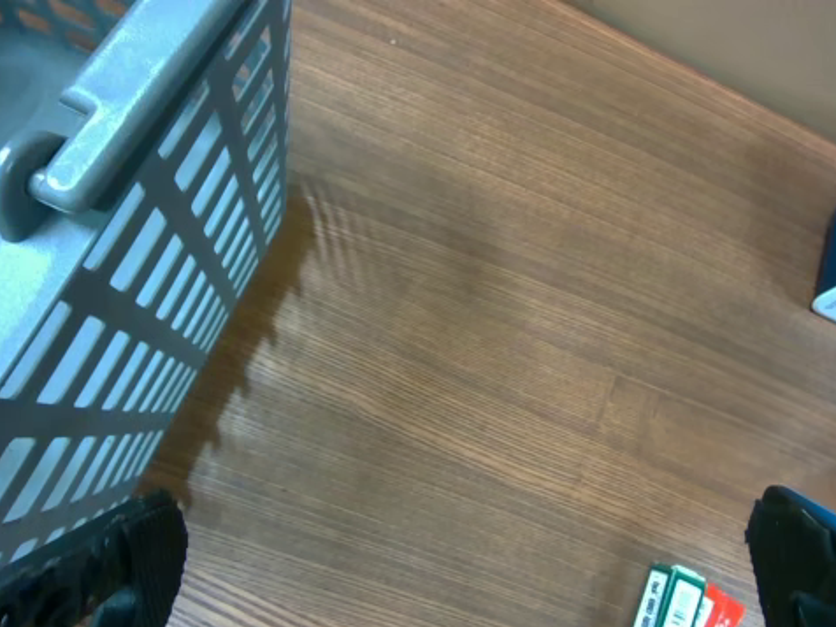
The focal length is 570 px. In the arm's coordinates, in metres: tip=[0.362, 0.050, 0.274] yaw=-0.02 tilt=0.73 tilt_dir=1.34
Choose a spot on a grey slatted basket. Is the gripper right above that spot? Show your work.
Grey slatted basket: at (95, 167)
Spot straight below the gripper: (386, 478)
Offset right in the image ~ -0.069 m
Offset up in the image ~ 0.062 m
Image right, in the arm's axes = (cos(yaw), sin(yaw)) = (cos(-0.02), sin(-0.02)) = (1.000, -0.020)
Image up, in the arm's axes = (-sin(yaw), cos(yaw)) = (0.020, 1.000)
Move = offset right * image right + offset up * image up = -0.069 * (1.000, -0.020) + 0.062 * (0.020, 1.000) = (-0.068, 0.063) m
Target = tip + move = (0.362, 0.050) + (-0.068, 0.063) = (0.294, 0.113) m
Distance to move = sqrt((-0.068)**2 + 0.063**2) = 0.093 m
Lined up (within 0.02 m)? 0.093 >= 0.02, so no
